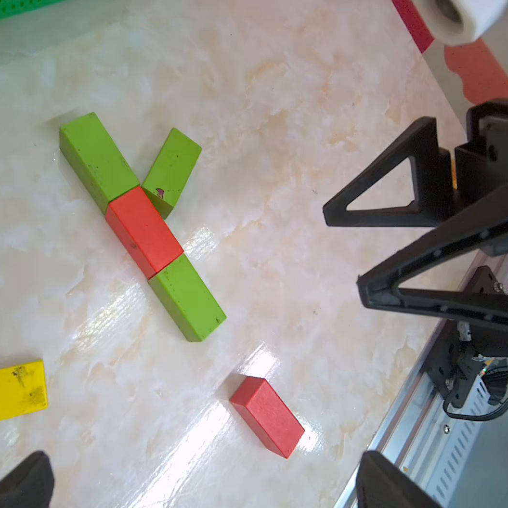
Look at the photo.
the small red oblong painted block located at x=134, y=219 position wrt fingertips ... Left by 5.4 cm, up by 1.8 cm, forward by 17.5 cm.
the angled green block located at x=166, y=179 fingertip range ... 21.0 cm.
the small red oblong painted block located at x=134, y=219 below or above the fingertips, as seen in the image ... Above.
